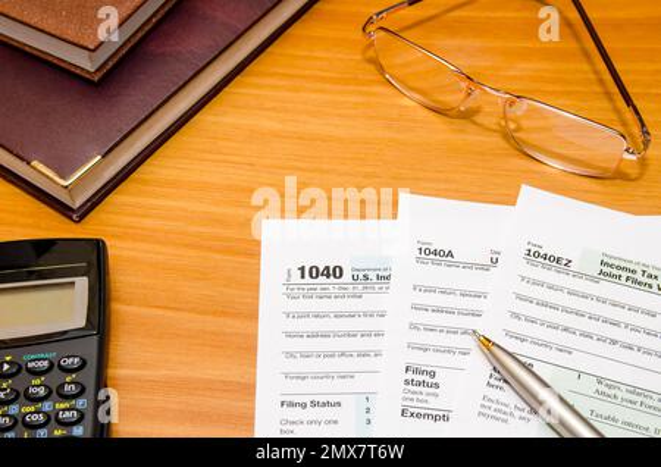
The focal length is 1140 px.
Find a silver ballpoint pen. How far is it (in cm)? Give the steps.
Pixel: (538, 392)
Edge pixels: (473, 334), (602, 436)
Span in the image = sqrt((602 - 473)**2 + (436 - 334)**2) = 164 px
True span ~ 6.2 cm
Distance = focal length * true span / span in the image = 1140 * 6.2 / 164 = 43.1 cm
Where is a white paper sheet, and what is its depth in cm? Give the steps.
Pixel: (435, 312)
Edge pixels: (412, 435), (459, 203)
Span in the image = sqrt((459 - 412)**2 + (435 - 203)**2) = 237 px
True span ~ 9.4 cm
Distance = focal length * true span / span in the image = 1140 * 9.4 / 237 = 45.2 cm
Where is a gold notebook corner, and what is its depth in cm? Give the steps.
Pixel: (60, 179)
Edge pixels: (33, 168), (102, 157)
Span in the image = sqrt((102 - 33)**2 + (168 - 157)**2) = 70 px
True span ~ 2.7 cm
Distance = focal length * true span / span in the image = 1140 * 2.7 / 70 = 44.0 cm
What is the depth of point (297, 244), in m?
0.46
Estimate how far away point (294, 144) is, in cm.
49.1
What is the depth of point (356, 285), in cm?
45.6
